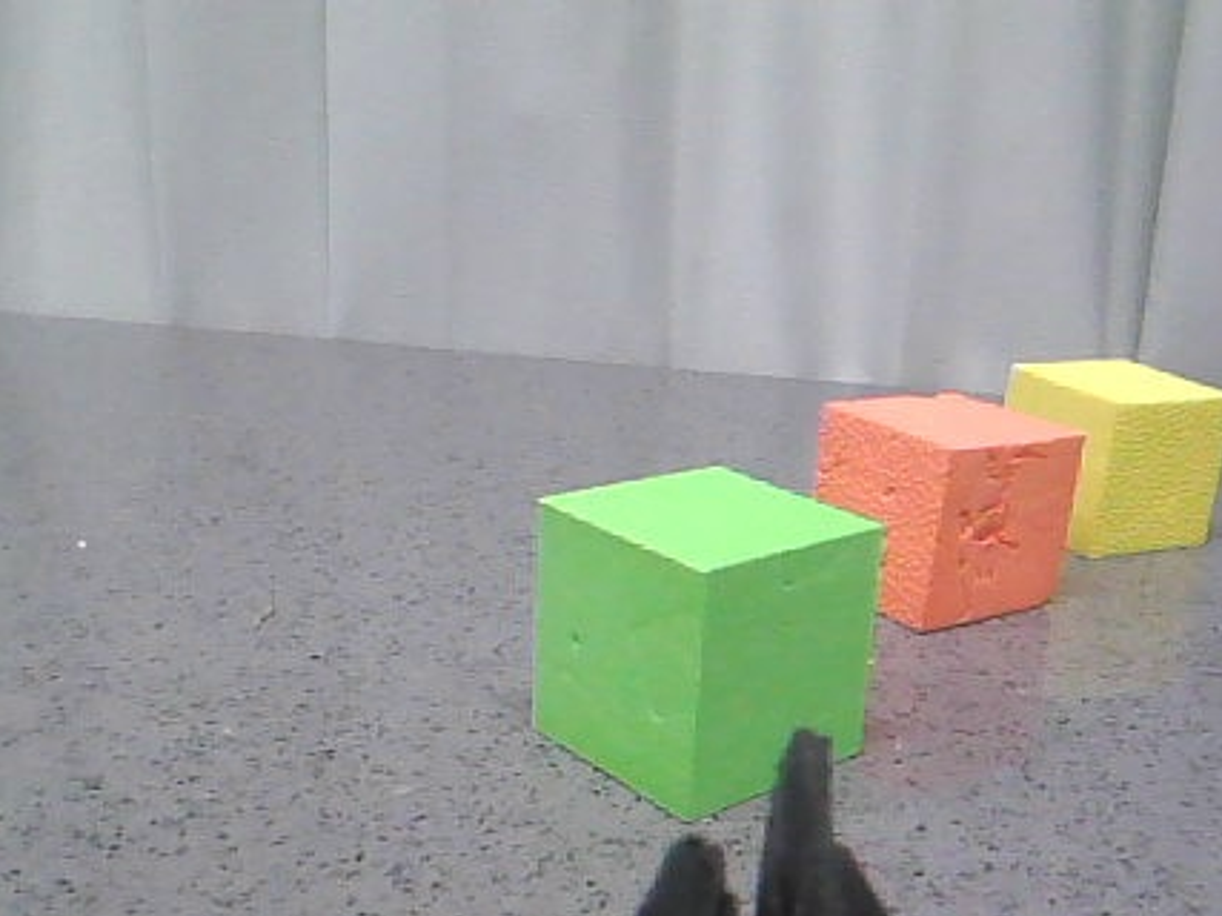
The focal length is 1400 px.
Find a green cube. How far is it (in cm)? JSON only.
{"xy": [702, 636], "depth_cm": 30.4}
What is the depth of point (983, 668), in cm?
42.1
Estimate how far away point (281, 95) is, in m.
0.72
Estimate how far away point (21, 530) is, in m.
0.46
